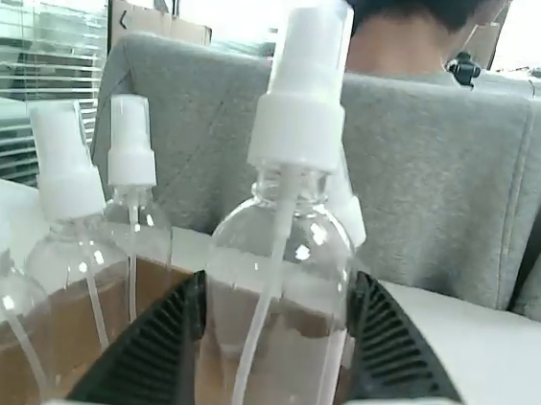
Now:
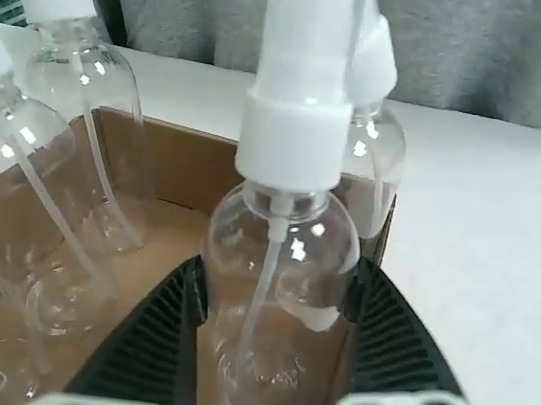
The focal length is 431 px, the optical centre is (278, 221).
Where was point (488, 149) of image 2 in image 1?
[449, 322]
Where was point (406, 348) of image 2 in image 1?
on the gripper
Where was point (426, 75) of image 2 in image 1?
[393, 256]
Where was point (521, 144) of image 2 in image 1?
[477, 319]
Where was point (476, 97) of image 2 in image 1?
[435, 279]
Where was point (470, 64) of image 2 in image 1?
[427, 250]
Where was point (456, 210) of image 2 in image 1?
hidden
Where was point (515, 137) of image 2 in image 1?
[471, 313]
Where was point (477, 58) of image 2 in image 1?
[432, 246]
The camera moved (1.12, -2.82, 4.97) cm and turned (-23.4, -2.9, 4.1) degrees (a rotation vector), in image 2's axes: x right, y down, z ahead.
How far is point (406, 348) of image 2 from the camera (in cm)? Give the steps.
In image 1: it moves with the camera, so can't triangulate
Depth by eye ≈ 9.7 cm
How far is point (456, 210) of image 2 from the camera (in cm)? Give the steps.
In image 1: hidden, so can't triangulate
Depth by eye ≈ 31.3 cm
